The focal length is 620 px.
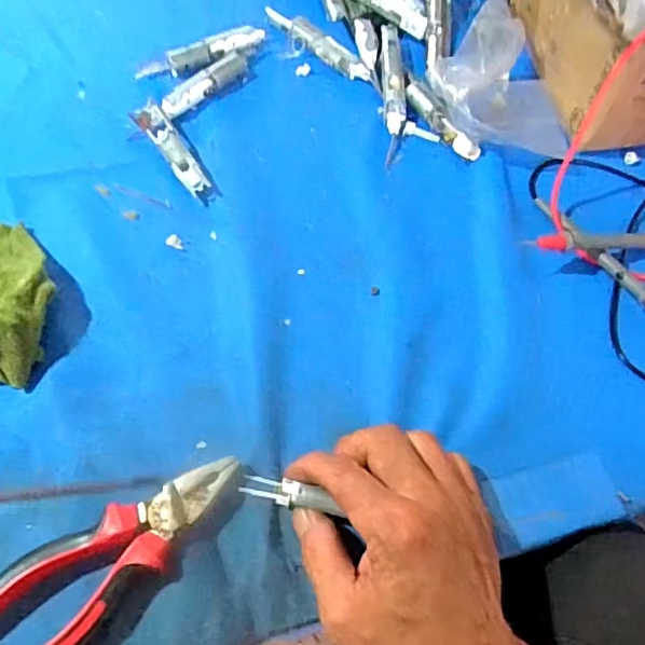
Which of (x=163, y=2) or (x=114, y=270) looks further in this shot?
(x=163, y=2)

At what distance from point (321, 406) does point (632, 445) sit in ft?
0.633

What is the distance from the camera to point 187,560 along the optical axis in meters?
0.336

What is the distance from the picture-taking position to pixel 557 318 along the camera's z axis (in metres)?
0.420

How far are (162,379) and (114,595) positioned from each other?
0.128 metres

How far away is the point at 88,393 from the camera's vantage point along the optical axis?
15.16 inches

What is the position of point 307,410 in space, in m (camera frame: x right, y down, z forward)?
(-0.009, 0.055, 0.383)

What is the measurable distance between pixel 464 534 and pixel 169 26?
50.9cm

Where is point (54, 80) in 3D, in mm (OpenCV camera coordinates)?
(-232, -209, 532)

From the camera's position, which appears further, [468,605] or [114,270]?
[114,270]

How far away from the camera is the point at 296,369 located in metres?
0.397

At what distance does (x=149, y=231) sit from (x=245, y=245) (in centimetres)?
7.3

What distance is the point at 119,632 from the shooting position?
0.320 m

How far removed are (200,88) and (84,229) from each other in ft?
0.515

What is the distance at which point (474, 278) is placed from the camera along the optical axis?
43.8 centimetres

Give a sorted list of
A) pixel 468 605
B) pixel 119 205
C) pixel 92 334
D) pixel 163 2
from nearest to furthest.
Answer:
1. pixel 468 605
2. pixel 92 334
3. pixel 119 205
4. pixel 163 2

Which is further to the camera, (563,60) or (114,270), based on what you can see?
(563,60)

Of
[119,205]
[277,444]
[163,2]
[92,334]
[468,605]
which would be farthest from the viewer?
[163,2]

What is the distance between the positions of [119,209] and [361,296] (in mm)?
194

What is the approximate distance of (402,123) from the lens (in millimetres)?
501

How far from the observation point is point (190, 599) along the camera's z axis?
329mm

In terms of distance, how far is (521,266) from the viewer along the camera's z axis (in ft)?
1.449

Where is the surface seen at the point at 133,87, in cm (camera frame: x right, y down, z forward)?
(-16.3, -20.2, 52.9)
